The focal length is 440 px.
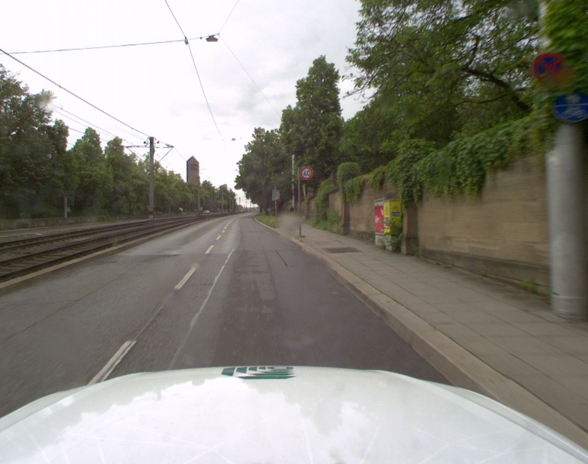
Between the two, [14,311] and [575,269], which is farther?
[14,311]

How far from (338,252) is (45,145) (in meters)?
38.4

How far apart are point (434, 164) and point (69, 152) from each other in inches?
1792

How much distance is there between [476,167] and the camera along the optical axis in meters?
8.24

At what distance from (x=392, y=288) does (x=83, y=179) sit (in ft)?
188

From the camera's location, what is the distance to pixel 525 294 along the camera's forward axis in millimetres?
6572

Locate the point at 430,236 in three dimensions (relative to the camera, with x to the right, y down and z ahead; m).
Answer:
(3.18, 0.06, 10.91)

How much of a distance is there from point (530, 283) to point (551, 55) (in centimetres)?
323

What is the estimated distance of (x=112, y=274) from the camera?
31.2 ft

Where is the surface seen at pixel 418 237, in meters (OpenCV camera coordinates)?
(3.07, 0.11, 11.51)

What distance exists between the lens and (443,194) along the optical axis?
9849mm

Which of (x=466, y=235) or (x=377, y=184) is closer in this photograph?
(x=466, y=235)

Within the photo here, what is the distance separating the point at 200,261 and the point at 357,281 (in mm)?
5262

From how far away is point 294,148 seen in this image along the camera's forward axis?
42.6 meters

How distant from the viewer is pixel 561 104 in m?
5.32

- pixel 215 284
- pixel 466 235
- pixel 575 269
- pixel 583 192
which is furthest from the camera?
pixel 466 235

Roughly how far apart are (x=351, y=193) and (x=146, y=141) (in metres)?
25.2

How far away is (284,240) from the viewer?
1883cm

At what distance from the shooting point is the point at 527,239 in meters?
7.06

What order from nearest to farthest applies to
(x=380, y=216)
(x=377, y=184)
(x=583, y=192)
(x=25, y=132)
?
1. (x=583, y=192)
2. (x=380, y=216)
3. (x=377, y=184)
4. (x=25, y=132)

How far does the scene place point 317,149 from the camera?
41.0m

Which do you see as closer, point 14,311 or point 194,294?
point 14,311

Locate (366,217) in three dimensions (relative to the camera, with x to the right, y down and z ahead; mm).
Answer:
(2701, -588, 17450)
